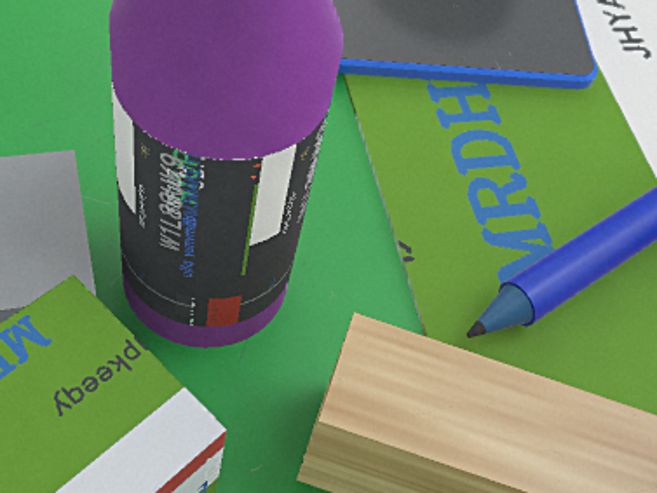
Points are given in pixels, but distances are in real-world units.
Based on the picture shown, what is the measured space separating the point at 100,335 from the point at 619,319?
0.635 ft

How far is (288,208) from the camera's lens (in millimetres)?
254

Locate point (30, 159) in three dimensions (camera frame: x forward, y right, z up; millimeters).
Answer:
(284, -91, 27)

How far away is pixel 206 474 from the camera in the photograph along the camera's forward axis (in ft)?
0.793

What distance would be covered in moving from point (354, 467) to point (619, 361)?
0.117 meters

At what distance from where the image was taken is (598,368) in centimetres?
32.2

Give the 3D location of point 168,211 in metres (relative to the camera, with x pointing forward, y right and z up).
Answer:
(0.245, -0.042, 0.009)

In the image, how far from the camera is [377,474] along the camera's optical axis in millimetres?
262

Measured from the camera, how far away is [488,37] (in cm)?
39.5

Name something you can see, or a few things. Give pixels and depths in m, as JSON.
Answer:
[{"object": "phone", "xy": [457, 23], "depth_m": 0.397}, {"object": "bottle", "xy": [222, 79], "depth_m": 0.204}, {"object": "box", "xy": [47, 462], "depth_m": 0.214}, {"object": "marker", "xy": [603, 246], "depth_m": 0.330}]

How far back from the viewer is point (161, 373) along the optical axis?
0.230 m

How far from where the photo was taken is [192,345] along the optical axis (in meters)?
0.305

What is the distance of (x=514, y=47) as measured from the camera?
394 millimetres
